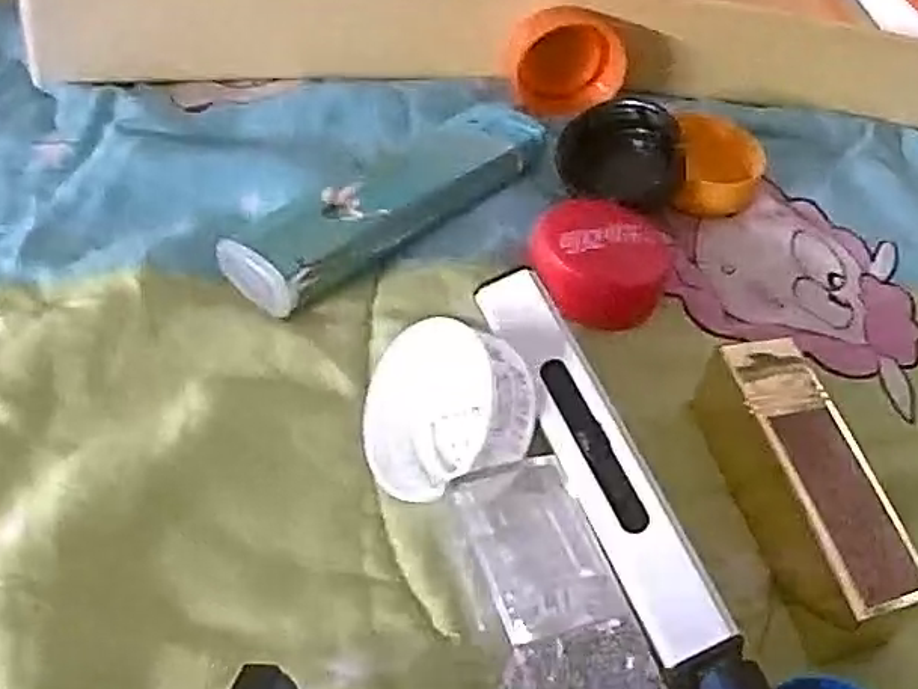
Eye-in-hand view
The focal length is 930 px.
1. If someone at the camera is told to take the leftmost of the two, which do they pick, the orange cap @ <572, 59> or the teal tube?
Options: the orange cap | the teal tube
the teal tube
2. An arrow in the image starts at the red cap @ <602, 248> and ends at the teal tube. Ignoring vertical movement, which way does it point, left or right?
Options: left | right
left
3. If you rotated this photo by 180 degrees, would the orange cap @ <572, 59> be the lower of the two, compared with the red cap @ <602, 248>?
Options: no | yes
yes
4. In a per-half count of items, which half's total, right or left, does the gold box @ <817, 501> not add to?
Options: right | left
left
